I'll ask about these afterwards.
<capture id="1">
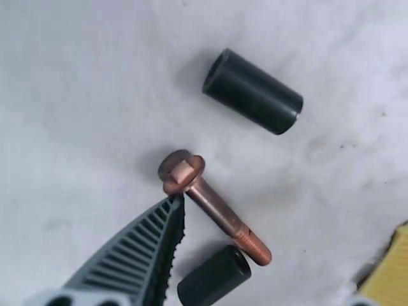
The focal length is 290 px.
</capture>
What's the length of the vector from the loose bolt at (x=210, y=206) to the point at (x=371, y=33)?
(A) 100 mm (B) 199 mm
A

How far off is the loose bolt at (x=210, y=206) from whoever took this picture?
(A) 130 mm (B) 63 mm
A

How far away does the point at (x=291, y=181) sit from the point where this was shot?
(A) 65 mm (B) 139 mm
B

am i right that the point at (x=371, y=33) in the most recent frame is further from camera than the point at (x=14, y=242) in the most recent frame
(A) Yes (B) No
B

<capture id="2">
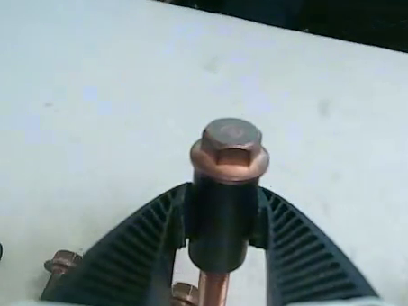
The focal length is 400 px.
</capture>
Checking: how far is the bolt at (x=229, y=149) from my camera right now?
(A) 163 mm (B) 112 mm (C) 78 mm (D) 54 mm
B

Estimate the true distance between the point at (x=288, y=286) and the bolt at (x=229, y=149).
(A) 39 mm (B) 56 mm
A

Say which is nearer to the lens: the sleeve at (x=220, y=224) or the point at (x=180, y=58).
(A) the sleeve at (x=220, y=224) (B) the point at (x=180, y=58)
A

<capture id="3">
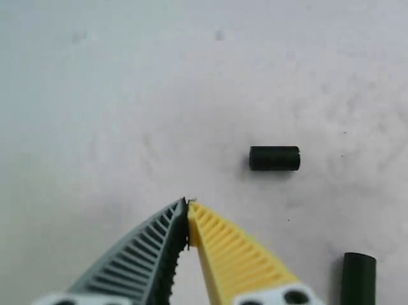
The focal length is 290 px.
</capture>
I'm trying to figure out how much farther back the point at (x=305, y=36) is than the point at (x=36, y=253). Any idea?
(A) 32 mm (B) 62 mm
B

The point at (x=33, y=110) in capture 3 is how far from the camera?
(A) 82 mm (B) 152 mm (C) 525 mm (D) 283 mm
D

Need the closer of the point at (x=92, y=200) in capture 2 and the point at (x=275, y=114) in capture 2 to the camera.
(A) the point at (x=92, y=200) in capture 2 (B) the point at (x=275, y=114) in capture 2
A

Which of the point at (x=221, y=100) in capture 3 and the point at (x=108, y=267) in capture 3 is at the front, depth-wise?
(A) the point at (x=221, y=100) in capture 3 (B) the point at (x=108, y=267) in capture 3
B

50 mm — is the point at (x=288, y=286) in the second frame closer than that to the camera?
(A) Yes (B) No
B

